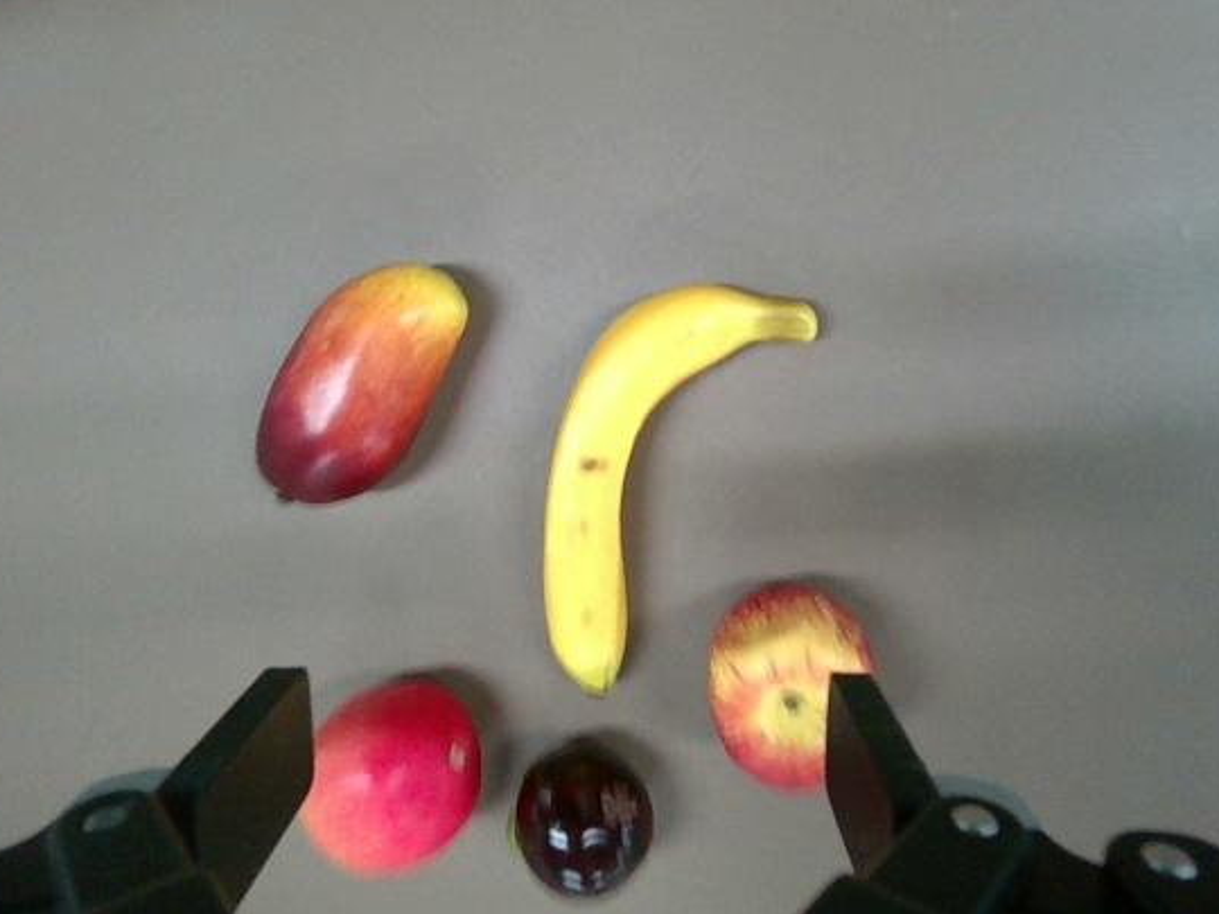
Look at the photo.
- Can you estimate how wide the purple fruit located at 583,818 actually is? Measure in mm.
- 59 millimetres
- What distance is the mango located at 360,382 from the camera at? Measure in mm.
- 359 millimetres
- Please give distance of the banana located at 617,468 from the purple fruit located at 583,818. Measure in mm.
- 145 millimetres
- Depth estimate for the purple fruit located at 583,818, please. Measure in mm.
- 359 millimetres
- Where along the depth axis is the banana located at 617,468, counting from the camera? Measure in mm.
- 359 millimetres
